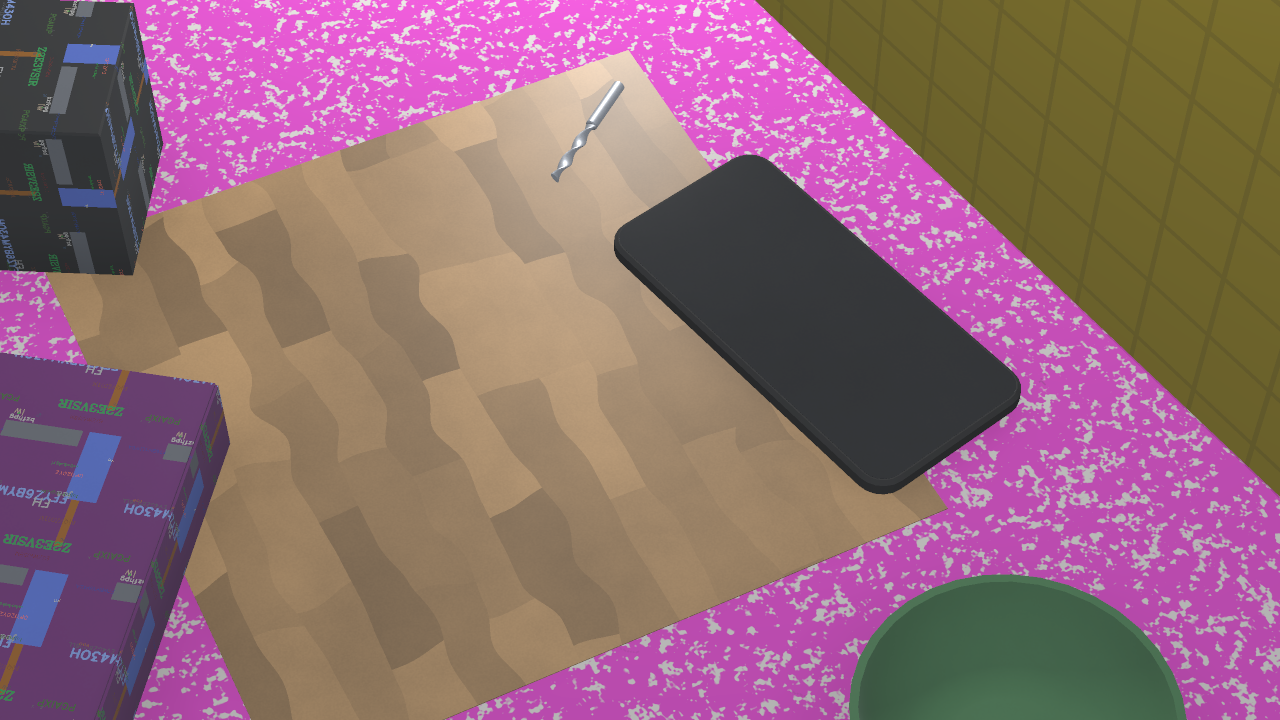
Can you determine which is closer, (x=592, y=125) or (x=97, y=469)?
(x=97, y=469)

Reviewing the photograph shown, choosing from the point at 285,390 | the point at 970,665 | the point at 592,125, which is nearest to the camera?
the point at 970,665

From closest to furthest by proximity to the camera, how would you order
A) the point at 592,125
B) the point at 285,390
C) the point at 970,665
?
the point at 970,665
the point at 285,390
the point at 592,125

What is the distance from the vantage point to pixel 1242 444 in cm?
148.6

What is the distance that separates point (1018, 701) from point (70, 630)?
0.32 meters

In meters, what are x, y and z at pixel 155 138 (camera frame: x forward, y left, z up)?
(1.011, 0.190, 0.087)

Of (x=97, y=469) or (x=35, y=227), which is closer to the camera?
(x=97, y=469)

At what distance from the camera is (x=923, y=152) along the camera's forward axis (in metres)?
1.64

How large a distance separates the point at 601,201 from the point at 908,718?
0.851 feet

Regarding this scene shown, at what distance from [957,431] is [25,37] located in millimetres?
373

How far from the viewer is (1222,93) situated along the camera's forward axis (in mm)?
1348

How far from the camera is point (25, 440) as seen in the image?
0.89 m

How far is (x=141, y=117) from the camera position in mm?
986

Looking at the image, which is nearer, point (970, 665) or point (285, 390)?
point (970, 665)

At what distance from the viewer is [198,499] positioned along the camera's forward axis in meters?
0.90

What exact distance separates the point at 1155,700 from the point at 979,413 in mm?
137

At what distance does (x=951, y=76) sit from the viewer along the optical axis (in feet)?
5.15

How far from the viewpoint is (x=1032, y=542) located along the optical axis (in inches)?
35.69

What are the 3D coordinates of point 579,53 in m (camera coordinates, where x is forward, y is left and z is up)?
(1.059, 0.025, 0.126)

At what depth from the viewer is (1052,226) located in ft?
5.09

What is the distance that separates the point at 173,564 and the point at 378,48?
27.2 centimetres

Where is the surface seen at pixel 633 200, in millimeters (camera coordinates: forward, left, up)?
(1008, 3, 62)

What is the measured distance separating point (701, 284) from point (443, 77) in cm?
15.7
